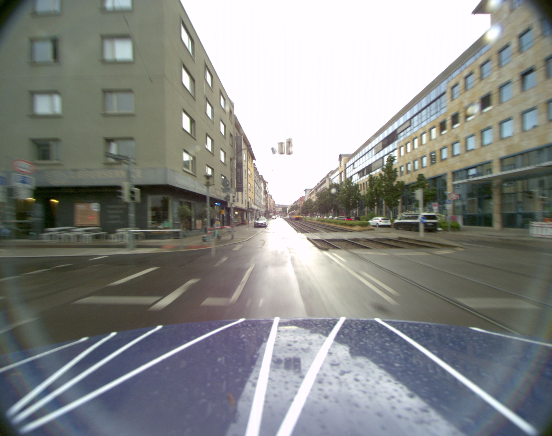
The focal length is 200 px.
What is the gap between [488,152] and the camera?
62.0 feet

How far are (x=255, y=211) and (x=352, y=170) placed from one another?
96.8 feet

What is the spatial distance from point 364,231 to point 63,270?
1879cm

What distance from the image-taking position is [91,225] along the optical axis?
1253cm

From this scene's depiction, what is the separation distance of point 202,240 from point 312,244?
643cm

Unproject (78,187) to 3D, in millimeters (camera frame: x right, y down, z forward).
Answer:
(-12145, -1848, 12143)

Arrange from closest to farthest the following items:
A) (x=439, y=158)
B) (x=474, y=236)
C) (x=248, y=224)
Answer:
(x=474, y=236) → (x=439, y=158) → (x=248, y=224)

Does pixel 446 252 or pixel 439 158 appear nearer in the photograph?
pixel 446 252

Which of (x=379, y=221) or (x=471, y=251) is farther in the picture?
(x=379, y=221)

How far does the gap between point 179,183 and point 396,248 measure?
44.0 ft

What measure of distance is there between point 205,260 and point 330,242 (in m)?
6.92

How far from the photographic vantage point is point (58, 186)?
38.8 feet

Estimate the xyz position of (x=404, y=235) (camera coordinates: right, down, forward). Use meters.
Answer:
(9.65, 1.33, 14.58)

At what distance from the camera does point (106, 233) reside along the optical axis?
12.4 m

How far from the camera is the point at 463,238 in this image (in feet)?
45.5

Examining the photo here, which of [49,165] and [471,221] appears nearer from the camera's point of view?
[49,165]

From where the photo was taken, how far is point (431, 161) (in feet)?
86.1

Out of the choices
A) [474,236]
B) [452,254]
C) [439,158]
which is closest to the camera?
[452,254]

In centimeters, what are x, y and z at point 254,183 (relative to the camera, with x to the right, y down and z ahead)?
(-528, -891, 4996)

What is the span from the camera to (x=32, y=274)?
5816mm

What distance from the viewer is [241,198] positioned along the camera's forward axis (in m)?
32.5

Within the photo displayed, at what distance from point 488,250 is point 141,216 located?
59.2ft

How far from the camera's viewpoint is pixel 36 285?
16.2 feet
